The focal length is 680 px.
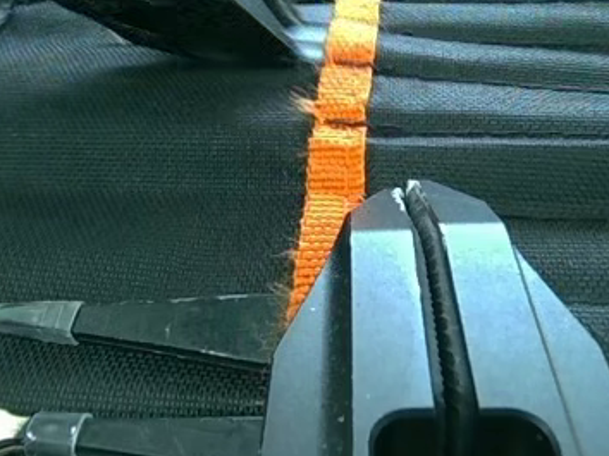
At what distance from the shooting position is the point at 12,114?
5.63 inches

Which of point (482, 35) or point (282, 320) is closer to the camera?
point (282, 320)

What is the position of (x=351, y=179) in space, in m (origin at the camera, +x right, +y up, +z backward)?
(0.009, 0.009, -0.122)

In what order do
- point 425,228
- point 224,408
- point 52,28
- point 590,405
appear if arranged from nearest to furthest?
point 590,405
point 425,228
point 224,408
point 52,28

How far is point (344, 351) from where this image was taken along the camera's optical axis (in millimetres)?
65

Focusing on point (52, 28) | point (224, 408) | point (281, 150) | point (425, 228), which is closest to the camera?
point (425, 228)

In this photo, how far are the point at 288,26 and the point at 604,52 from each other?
67mm

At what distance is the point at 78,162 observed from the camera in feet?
0.441

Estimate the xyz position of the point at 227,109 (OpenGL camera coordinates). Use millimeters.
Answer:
(-15, 23, -131)

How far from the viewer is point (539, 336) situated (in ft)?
0.211

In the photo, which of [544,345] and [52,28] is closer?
[544,345]

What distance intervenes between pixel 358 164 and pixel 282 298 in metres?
0.030

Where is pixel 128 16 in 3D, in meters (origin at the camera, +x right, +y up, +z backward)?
(-0.035, 0.042, -0.134)

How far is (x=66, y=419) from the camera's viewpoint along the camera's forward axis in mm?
97

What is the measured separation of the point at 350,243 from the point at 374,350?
1.7cm

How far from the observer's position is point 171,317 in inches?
4.32

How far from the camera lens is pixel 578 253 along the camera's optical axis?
0.109 meters

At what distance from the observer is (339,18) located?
0.150 meters

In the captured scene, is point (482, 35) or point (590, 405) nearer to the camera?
point (590, 405)

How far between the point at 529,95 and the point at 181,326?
7.4cm

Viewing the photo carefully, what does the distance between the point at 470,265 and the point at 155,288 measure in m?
0.063

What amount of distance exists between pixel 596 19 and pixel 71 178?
11.4 cm

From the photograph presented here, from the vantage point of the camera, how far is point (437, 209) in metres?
0.085
